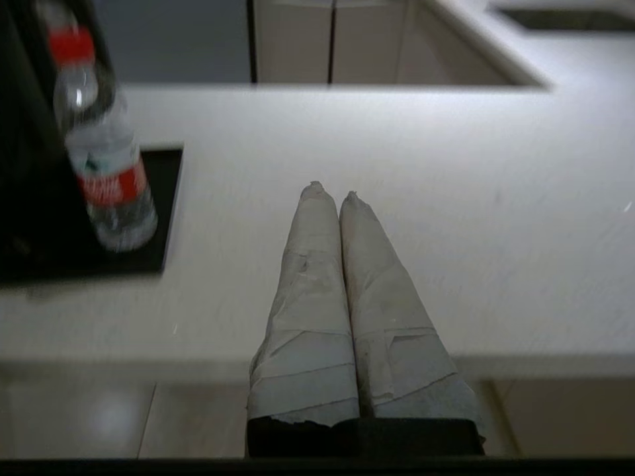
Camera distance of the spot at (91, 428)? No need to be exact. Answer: 1.05 meters
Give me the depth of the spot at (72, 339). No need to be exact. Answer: 0.36 meters
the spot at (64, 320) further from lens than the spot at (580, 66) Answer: no
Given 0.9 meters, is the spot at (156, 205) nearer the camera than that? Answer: yes
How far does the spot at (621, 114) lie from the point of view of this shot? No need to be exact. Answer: 0.74 meters
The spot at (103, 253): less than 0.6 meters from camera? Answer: yes
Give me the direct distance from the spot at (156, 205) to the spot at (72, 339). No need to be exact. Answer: 0.19 meters
